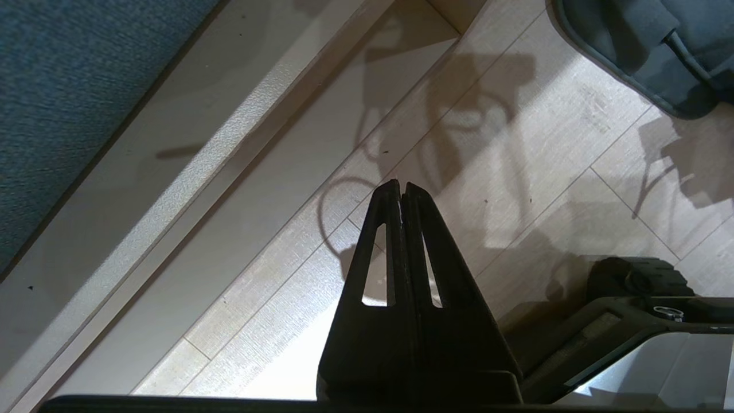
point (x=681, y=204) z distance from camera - 21 inches
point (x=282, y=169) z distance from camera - 18 inches
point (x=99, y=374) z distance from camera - 20 inches
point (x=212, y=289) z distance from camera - 19 inches
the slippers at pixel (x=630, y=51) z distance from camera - 19 inches
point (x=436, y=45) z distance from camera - 17 inches
